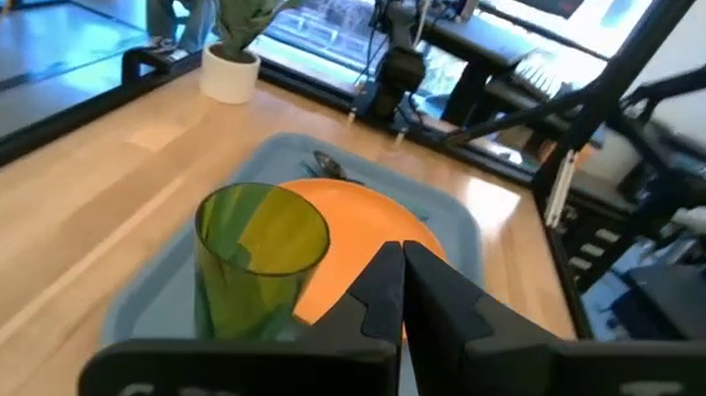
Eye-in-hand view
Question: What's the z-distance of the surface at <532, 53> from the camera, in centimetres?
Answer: 133.9

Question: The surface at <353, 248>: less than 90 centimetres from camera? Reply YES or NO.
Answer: YES

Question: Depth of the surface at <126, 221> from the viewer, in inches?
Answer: 17.4

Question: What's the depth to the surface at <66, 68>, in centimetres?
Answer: 199.7

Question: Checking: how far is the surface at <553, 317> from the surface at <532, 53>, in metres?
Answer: 1.069

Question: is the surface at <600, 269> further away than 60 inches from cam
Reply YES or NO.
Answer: NO

